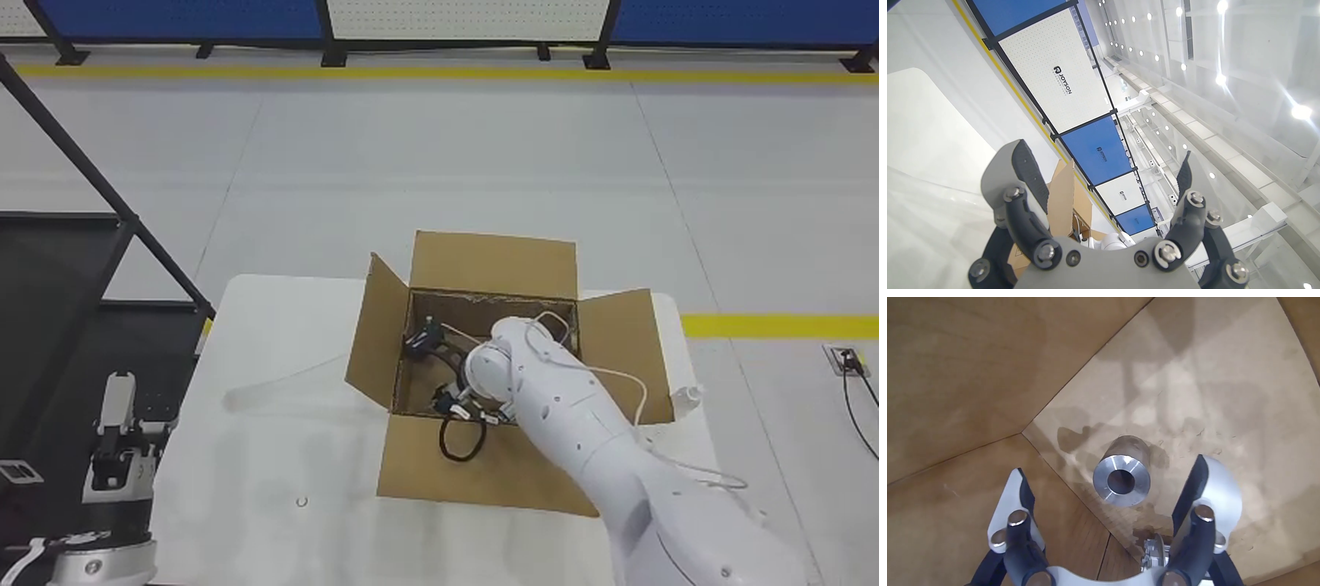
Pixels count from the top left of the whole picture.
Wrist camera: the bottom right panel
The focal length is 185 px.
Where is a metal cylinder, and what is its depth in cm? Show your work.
Position in the image: (1122, 481)
Edges: (1094, 471), (1148, 471)
Span in pixels = 1148 - 1094 = 54 px
Real span ≈ 3.6 cm
Distance from the camera = focal length * real span / span in pixels = 185 * 3.6 / 54 = 12.3 cm
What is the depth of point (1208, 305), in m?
0.118
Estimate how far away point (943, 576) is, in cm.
8.2
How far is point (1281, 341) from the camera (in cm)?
11.8
